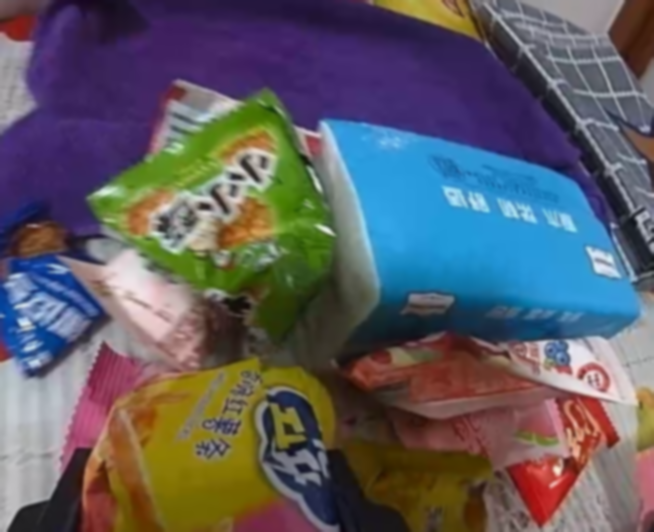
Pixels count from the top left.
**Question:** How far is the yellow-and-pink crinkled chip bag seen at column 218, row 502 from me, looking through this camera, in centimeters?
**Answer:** 7.9

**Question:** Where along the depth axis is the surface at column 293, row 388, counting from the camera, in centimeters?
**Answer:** 11.1

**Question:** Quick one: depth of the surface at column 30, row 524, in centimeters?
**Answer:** 6.8

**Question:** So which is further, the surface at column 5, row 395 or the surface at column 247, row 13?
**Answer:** surface at column 247, row 13

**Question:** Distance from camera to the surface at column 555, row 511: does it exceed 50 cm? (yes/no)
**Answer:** No

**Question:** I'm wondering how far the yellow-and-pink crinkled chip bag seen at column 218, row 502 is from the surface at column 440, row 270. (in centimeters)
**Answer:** 11.0

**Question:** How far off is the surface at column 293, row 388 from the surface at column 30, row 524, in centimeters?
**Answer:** 6.3

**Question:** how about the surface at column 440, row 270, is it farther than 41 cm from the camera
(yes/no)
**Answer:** No

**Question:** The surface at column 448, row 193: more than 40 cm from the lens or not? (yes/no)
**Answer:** No

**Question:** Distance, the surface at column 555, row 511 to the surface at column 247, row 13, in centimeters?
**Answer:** 36.6

